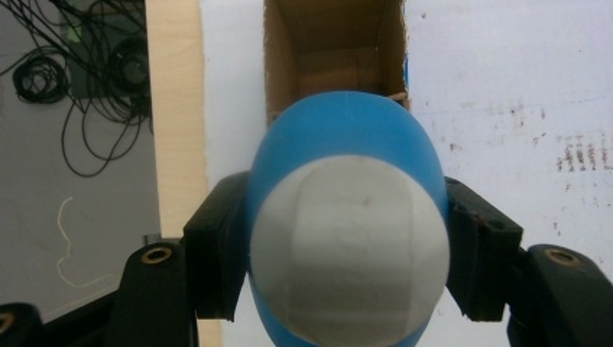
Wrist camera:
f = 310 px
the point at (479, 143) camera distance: 35.3 centimetres
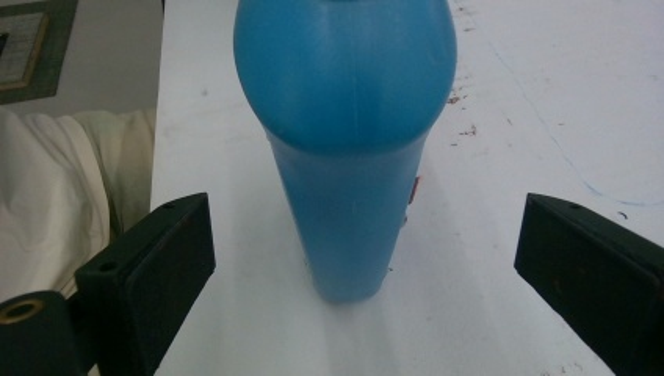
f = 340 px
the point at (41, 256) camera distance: 30.1 centimetres
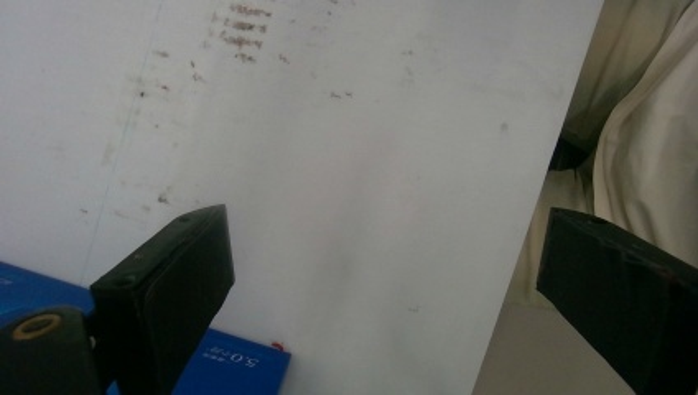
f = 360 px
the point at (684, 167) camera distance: 31.6 centimetres
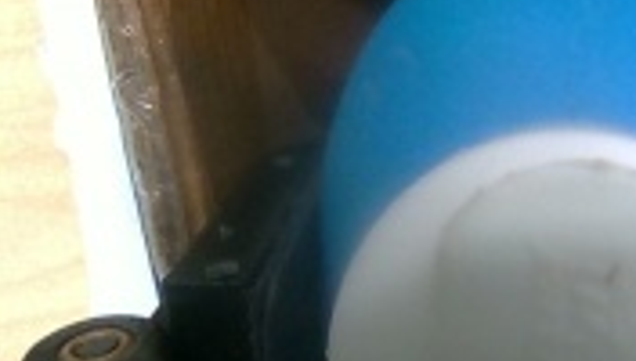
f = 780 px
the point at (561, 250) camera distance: 6.0 centimetres
